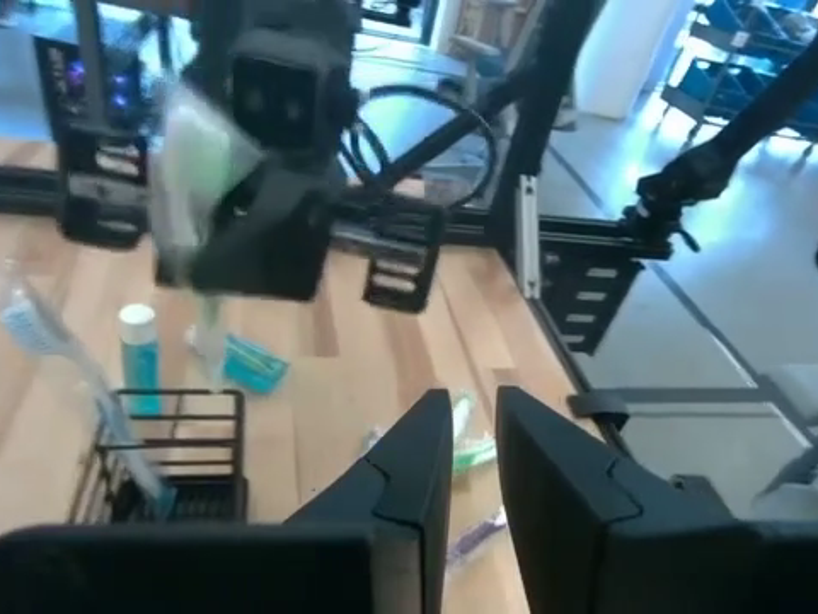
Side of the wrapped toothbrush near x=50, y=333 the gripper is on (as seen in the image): right
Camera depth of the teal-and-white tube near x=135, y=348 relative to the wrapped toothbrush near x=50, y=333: farther.
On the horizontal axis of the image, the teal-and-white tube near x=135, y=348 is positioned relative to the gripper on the left.
